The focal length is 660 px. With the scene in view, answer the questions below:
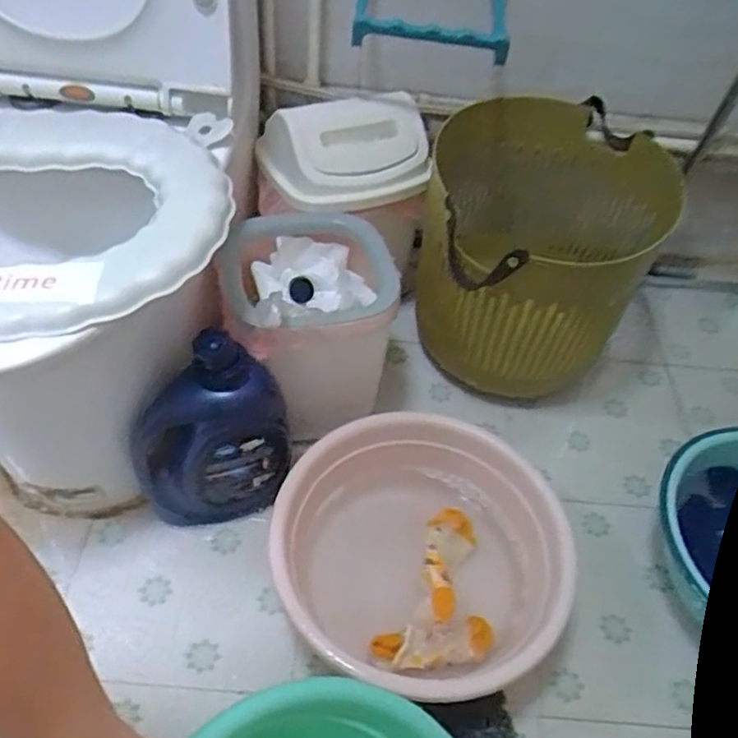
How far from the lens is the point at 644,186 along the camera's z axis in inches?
43.09

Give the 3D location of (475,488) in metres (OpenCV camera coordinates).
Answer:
(0.146, 0.164, 0.904)

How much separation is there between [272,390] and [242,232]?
27.1 cm

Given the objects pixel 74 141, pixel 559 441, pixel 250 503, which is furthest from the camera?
pixel 559 441

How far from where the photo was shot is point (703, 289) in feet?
4.187

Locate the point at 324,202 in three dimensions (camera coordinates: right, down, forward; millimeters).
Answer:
(-66, -244, 968)

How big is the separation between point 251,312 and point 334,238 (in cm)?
22.3

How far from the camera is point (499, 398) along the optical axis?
1.104 metres

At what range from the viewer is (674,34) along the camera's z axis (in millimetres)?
1055

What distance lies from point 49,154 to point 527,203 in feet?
2.731

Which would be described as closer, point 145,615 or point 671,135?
point 145,615

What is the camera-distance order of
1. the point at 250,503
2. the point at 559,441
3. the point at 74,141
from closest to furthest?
the point at 74,141
the point at 250,503
the point at 559,441

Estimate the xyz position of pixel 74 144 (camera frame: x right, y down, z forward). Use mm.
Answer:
(-350, -267, 784)

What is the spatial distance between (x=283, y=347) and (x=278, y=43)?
1.762ft

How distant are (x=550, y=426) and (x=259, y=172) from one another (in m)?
0.613

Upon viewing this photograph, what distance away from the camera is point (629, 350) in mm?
1205

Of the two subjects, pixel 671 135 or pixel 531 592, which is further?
pixel 671 135

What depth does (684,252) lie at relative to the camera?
1408 millimetres

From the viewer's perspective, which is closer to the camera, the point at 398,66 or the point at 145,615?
the point at 145,615

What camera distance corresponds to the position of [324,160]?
3.184 ft

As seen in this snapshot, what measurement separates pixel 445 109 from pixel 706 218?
24.50 inches

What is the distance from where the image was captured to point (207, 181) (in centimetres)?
74.5

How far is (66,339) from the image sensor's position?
23.80 inches
